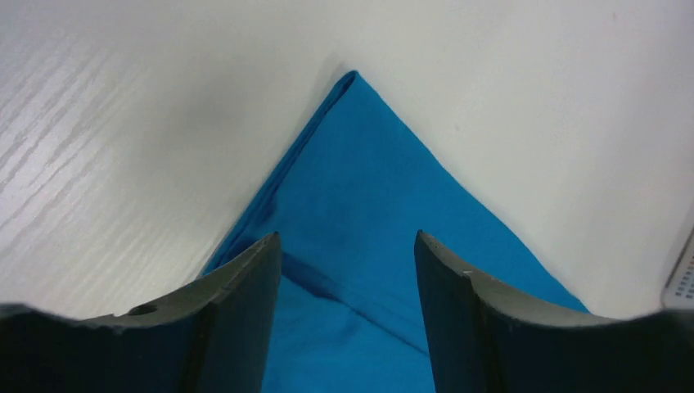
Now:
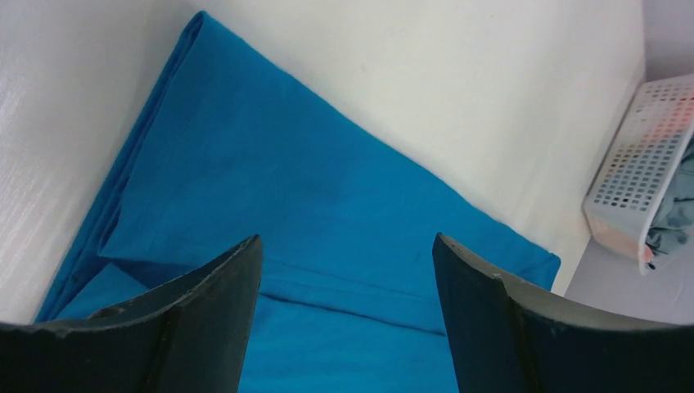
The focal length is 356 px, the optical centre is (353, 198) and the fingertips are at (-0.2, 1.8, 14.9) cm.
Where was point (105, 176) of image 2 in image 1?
[267, 178]
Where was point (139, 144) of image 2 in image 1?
[294, 158]
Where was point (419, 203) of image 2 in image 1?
[494, 254]
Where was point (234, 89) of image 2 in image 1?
[365, 129]
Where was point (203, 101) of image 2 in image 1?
[342, 134]
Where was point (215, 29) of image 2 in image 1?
[361, 84]
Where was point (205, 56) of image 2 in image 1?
[350, 104]
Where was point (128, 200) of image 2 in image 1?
[279, 199]
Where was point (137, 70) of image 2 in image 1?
[303, 106]
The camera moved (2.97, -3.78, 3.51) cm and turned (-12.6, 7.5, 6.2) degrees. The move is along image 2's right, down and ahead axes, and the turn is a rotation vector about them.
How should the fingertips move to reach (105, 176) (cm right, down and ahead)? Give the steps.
Match in image 1: (267, 178)
Lens distortion: small
With the camera's turn undone = (267, 178) rotated by (12.6, -7.5, -6.2) degrees = (205, 108)
Shift in x = 205 − 105 = 100 px
Pixels from centre = 205 − 353 = -148 px
Depth = (focal length × move right − pixels from centre × move ahead) ÷ shift = (356 × 2.97 − (-148) × 3.51) ÷ 100 = (1057.32 − (-519.48)) ÷ 100 = 1576.8 ÷ 100 = 15.8 cm
Right of the camera = (x − centre x) × depth ÷ focal length = (105 − 353) × 15.8 ÷ 356 = -11.0 cm
Down from the camera = (y − centre y) × depth ÷ focal length = (176 − 198) × 15.8 ÷ 356 = -1.0 cm
From the fingertips = (right, down, depth) − fingertips = (-11.0, -1.0, 15.8) − (-0.2, 1.8, 14.9) = (-10.8, -2.8, 0.9) cm
Between the fingers? no
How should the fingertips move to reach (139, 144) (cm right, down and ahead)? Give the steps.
Match in image 1: (294, 158)
Lens distortion: small
With the camera's turn undone = (294, 158) rotated by (12.6, -7.5, -6.2) degrees = (232, 83)
Shift in x = 232 − 139 = 93 px
Pixels from centre = 232 − 353 = -121 px
Depth = (focal length × move right − pixels from centre × move ahead) ÷ shift = (356 × 2.97 − (-121) × 3.51) ÷ 93 = (1057.32 − (-424.71)) ÷ 93 = 1482.03 ÷ 93 = 15.9 cm
Right of the camera = (x − centre x) × depth ÷ focal length = (139 − 353) × 15.9 ÷ 356 = -9.6 cm
Down from the camera = (y − centre y) × depth ÷ focal length = (144 − 198) × 15.9 ÷ 356 = -2.4 cm
From the fingertips = (right, down, depth) − fingertips = (-9.6, -2.4, 15.9) − (-0.2, 1.8, 14.9) = (-9.4, -4.2, 1.0) cm
Between the fingers? no
